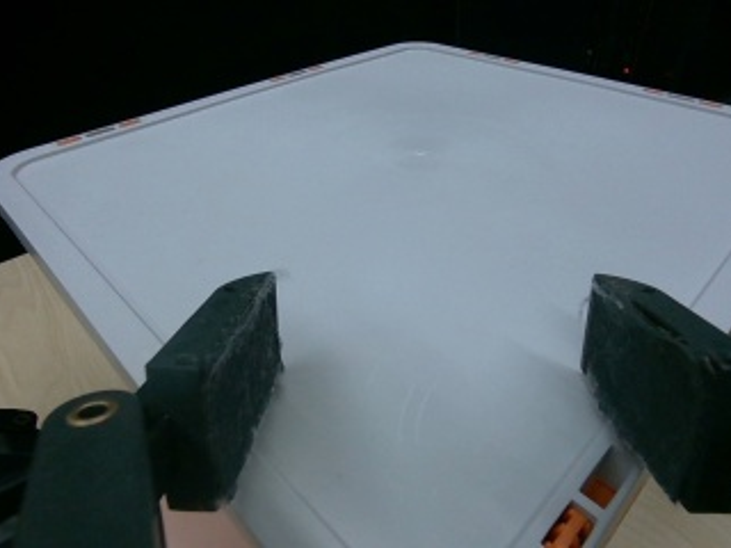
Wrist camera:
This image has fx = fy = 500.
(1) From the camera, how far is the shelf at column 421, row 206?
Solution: around 17.8 centimetres
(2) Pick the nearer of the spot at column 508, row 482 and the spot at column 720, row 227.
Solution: the spot at column 508, row 482
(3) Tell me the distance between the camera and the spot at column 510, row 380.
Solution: around 9.8 centimetres
